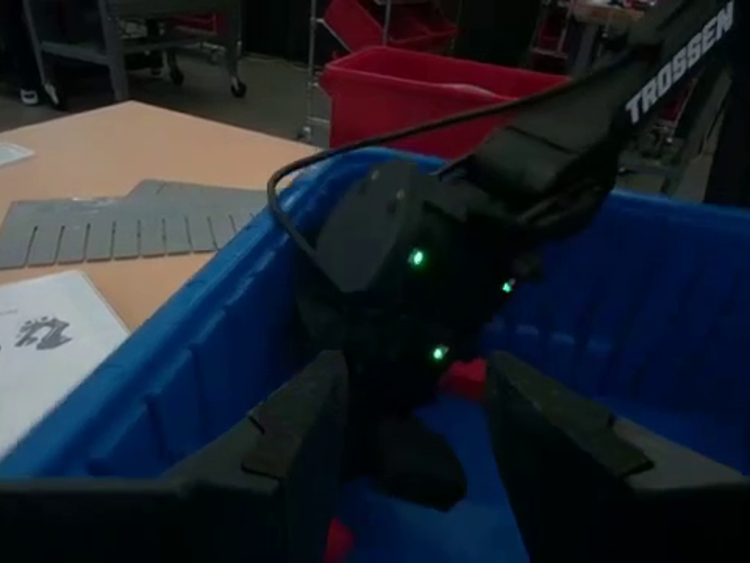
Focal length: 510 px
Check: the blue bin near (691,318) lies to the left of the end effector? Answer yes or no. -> No
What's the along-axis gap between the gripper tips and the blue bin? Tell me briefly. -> Around 24.1 cm forward.
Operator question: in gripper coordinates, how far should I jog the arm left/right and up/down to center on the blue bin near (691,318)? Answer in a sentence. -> Move 22.3 cm right and 9.2 cm down.
